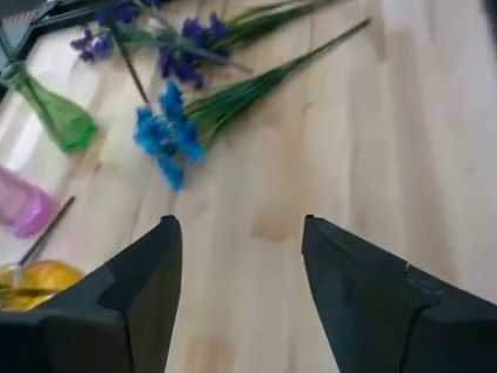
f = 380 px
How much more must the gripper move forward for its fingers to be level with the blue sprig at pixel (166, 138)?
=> Approximately 31.3 cm
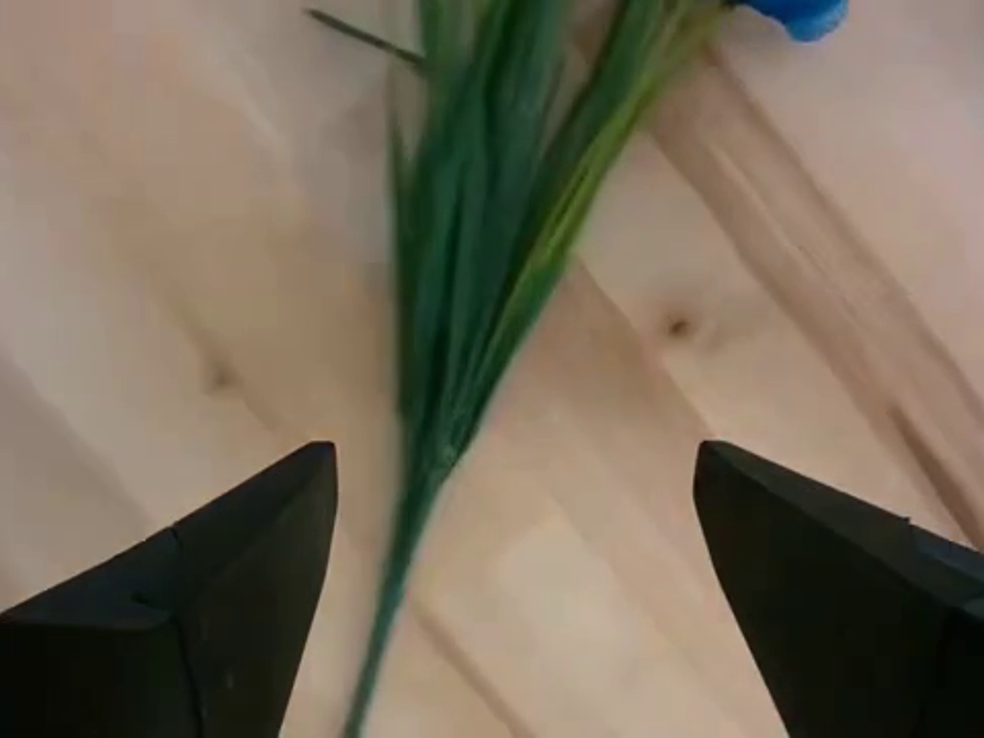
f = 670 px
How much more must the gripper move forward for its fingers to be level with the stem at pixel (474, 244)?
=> Approximately 6.0 cm
